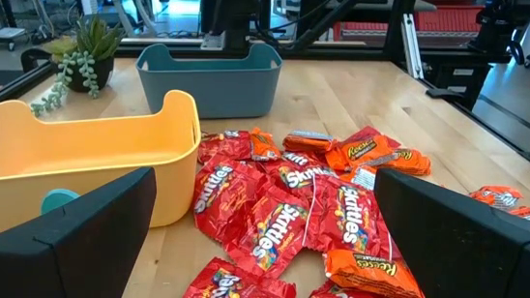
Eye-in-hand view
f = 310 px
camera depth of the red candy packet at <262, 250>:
0.248 m
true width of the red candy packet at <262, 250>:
0.056 m
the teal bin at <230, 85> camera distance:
0.424 m
